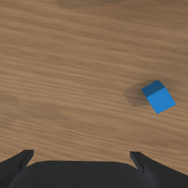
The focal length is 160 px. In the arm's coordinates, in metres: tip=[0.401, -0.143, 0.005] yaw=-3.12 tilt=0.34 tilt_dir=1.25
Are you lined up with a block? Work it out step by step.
Block: at (158, 96)
Where the gripper would land: (89, 107)
Error right in the image ≈ 0.076 m
Error up in the image ≈ 0.032 m
Image right, in the arm's axes = (cos(yaw), sin(yaw)) = (cos(-3.12), sin(-3.12)) = (-1.000, -0.022)
Image up, in the arm's axes = (-sin(yaw), cos(yaw)) = (0.022, -1.000)
Move = error right × image right + error up × image up = 0.076 × (-1.000, -0.022) + 0.032 × (0.022, -1.000) = (-0.075, -0.034) m
Goal = tip + move = (0.401, -0.143) + (-0.075, -0.034) = (0.326, -0.177) m
Length of the move = √((-0.075)² + (-0.034)²) = 0.082 m
Lined up (within 0.02 m)? 0.082 ≥ 0.02, so no
